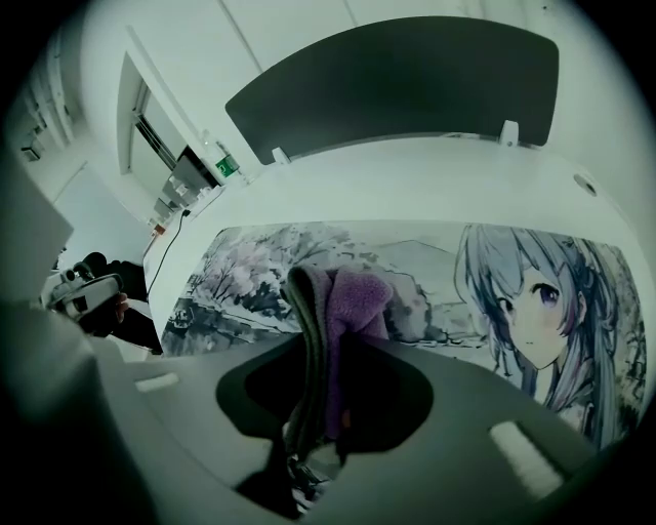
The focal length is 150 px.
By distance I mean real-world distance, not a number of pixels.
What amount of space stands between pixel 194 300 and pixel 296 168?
0.39 metres

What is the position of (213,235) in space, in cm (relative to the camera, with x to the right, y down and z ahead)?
(-29.2, -5.5, 34.2)

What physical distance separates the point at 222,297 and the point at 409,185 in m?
0.32

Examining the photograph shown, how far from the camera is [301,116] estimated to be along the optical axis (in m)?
0.30

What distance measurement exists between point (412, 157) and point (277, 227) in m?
0.27

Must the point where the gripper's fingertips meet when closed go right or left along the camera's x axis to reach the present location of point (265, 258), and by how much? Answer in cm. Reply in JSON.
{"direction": "left", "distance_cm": 8.1}

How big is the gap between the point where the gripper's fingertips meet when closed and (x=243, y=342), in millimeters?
105

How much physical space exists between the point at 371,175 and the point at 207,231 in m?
0.45

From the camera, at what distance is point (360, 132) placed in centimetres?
30.6

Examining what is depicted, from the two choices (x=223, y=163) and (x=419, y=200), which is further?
(x=223, y=163)

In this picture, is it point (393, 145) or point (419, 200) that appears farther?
point (393, 145)

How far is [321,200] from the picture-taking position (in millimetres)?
243

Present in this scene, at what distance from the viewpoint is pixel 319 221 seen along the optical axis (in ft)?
0.70

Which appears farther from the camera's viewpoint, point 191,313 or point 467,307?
point 191,313

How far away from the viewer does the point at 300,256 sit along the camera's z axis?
7.36 inches

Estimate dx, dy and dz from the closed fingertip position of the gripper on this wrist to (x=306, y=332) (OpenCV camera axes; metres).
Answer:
(-0.006, -0.006, -0.017)

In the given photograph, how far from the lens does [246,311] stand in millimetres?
170

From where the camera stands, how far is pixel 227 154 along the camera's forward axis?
37.7 cm

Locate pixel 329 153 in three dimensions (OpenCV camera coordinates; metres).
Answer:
(0.004, -0.272, 0.363)

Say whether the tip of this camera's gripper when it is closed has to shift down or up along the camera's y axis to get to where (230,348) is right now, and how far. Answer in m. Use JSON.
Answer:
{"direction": "down", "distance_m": 0.054}

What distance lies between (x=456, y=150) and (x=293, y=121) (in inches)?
14.90

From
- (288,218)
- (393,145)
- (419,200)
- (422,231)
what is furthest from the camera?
(393,145)

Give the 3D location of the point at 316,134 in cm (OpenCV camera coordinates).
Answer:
(-3.1, -31.5, 33.9)

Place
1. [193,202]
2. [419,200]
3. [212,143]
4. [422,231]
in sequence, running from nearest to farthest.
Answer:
[422,231]
[419,200]
[212,143]
[193,202]

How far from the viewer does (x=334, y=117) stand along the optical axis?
28.9 centimetres

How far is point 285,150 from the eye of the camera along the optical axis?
1.315 ft

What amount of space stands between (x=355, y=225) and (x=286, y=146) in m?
0.38
